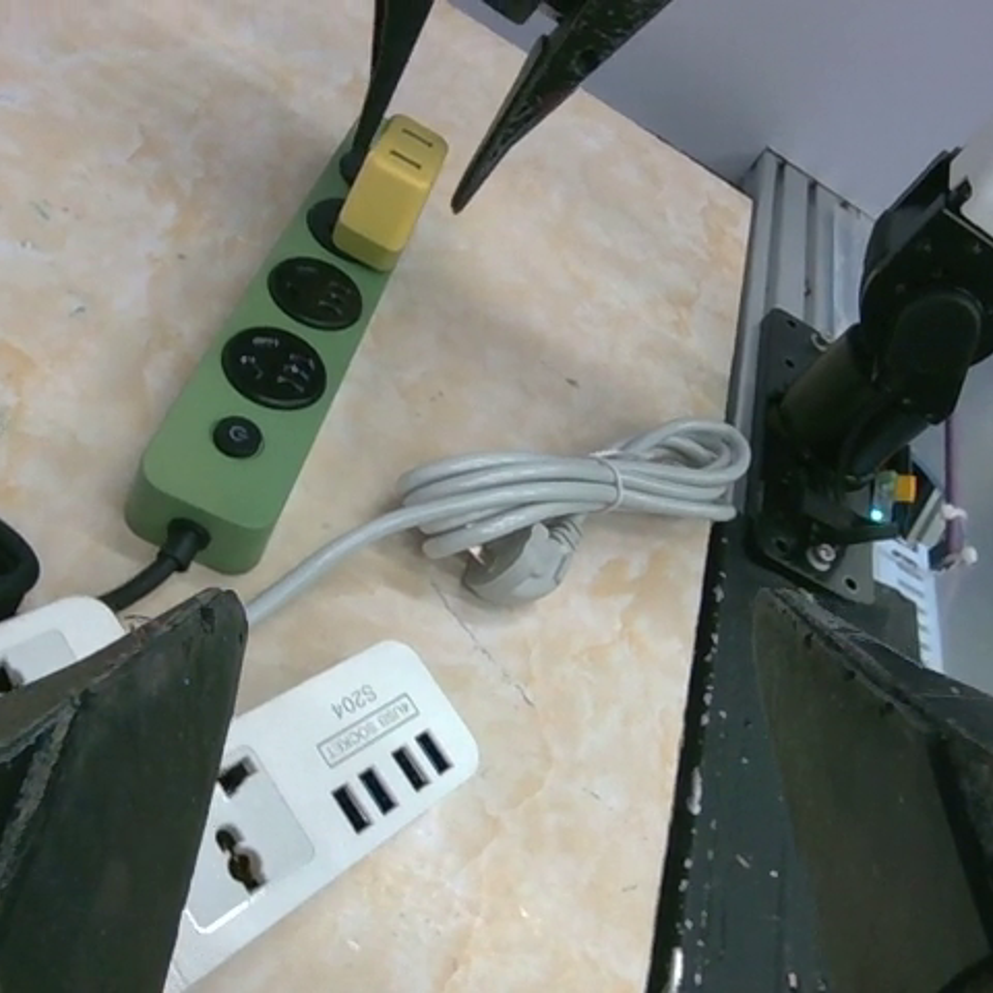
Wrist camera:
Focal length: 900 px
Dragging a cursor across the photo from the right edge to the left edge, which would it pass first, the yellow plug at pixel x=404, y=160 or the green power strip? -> The yellow plug
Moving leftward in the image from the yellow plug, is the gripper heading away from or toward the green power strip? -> Toward
